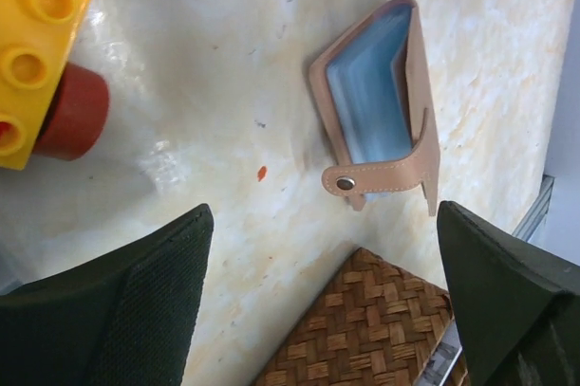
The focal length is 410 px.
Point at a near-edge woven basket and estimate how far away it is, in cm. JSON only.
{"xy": [361, 342], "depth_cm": 23.1}
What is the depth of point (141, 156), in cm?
14.9
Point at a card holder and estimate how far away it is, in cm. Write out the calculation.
Location: (369, 78)
Edge pixels: (363, 19), (384, 193)
Apparent span = sqrt((384 - 363)^2 + (193 - 19)^2) = 175 px
Actual span: about 9.1 cm
Distance = focal length * actual span / apparent span = 410 * 9.1 / 175 = 21.3 cm
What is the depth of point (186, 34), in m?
0.150
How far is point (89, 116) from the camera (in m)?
0.108
